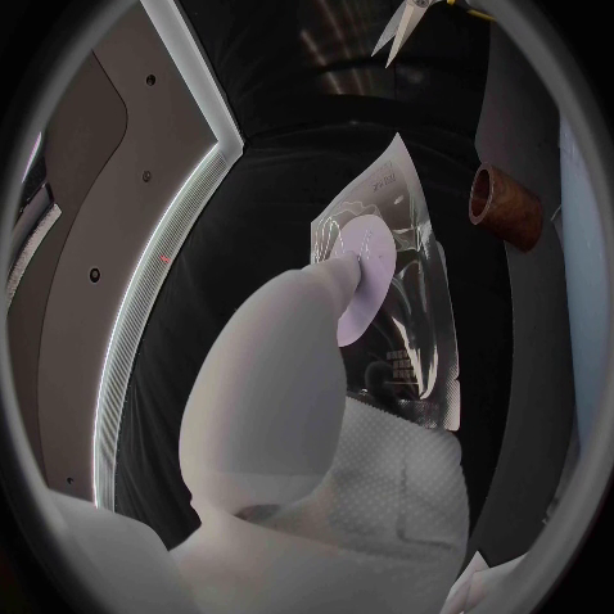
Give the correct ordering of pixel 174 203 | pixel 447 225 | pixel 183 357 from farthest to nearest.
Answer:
pixel 174 203, pixel 183 357, pixel 447 225

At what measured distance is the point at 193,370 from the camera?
71.2 cm

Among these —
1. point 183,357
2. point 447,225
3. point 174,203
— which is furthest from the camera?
point 174,203

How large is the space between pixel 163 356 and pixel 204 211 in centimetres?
90.6

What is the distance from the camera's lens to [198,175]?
3.447 ft

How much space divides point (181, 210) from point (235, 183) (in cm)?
44.5

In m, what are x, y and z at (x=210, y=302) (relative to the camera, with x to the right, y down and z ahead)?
(-0.496, -0.019, 0.810)

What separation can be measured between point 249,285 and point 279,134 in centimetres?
107.3

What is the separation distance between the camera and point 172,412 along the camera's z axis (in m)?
0.672

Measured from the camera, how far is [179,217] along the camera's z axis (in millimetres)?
1030

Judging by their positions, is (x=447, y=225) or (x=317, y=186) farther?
(x=317, y=186)

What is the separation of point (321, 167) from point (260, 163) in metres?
0.542

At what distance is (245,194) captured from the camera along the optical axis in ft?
3.351

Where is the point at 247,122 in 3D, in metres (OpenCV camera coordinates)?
(-0.492, -1.211, 1.072)

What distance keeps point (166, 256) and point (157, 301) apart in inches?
10.78

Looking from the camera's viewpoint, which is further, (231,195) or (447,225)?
(231,195)

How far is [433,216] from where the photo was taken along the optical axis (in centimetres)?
59.1

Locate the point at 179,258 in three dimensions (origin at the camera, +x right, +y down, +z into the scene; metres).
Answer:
(-0.942, -0.285, 1.062)

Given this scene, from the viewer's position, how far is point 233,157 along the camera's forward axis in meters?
1.223

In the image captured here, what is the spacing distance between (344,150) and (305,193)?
35.7 centimetres

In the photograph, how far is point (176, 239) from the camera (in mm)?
1056

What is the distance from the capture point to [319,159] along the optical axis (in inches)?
35.94

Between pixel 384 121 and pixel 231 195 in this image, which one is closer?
pixel 384 121
